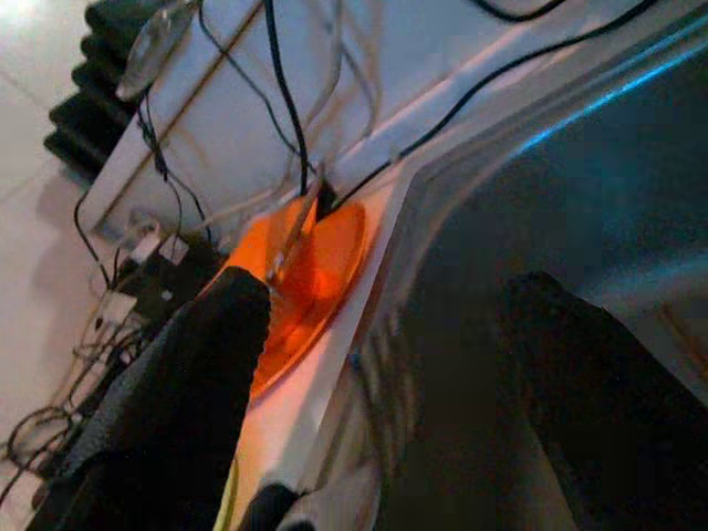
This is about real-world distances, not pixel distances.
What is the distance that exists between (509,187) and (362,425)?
0.661 feet

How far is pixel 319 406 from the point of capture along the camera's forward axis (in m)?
0.29

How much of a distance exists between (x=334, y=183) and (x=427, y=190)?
183 mm

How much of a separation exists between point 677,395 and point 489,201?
0.28m

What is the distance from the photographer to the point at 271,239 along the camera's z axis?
0.46m

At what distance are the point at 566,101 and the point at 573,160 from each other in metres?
0.04

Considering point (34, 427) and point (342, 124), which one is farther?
point (34, 427)

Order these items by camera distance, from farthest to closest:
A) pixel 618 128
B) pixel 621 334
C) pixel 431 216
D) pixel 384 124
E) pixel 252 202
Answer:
pixel 252 202
pixel 384 124
pixel 431 216
pixel 618 128
pixel 621 334

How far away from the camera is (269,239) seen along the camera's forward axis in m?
0.46

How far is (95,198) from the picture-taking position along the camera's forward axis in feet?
2.40

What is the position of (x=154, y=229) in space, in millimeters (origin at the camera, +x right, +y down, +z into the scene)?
(-319, -49, 707)

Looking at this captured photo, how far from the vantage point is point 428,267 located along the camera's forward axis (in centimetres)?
32.0

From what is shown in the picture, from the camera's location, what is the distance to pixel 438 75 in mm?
408

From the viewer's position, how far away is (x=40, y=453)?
628 mm

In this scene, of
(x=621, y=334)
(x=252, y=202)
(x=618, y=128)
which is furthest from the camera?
(x=252, y=202)

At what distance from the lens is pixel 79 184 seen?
2.623ft

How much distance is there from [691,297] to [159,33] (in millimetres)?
497

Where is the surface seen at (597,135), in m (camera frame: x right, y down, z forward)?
(0.166, -0.084, 0.295)

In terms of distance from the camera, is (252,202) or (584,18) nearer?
(584,18)

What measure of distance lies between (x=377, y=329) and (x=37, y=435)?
64.9 cm

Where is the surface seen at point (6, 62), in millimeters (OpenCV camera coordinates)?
(-595, -339, 754)

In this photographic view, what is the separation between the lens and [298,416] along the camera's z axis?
29.6 centimetres

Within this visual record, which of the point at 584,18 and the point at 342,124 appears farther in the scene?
the point at 342,124
